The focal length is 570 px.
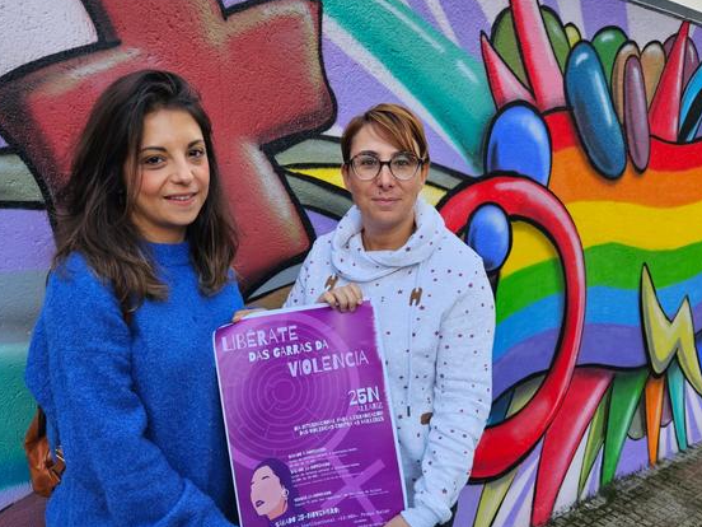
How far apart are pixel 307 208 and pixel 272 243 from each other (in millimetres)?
188

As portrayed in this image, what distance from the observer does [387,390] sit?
1.47 metres

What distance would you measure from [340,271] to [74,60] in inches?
38.1

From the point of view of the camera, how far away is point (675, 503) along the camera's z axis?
10.9 ft

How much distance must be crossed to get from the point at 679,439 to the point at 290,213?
3354 millimetres

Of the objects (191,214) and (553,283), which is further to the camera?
(553,283)

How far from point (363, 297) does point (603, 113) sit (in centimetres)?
210

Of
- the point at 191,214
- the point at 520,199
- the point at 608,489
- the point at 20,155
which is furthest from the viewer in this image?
the point at 608,489

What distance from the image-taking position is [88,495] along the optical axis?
1231 millimetres

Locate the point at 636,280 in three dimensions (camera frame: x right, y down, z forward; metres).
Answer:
(1.66, 0.10, 3.32)

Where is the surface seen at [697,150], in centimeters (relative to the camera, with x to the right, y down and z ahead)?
(212, -68, 353)

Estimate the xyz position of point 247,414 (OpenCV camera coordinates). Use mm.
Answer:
(-245, 357, 1339)

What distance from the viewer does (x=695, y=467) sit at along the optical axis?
146 inches

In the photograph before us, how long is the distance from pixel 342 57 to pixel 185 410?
1441 millimetres

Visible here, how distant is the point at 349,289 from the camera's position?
1.46 metres

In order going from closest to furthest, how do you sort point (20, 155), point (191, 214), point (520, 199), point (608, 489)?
point (191, 214), point (20, 155), point (520, 199), point (608, 489)

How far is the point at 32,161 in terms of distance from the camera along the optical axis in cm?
164

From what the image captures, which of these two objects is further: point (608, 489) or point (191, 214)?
point (608, 489)

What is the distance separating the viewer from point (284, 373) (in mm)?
1409

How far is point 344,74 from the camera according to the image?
216cm

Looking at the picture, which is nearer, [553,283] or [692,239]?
[553,283]

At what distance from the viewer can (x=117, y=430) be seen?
43.6 inches

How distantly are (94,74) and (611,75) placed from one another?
98.6 inches
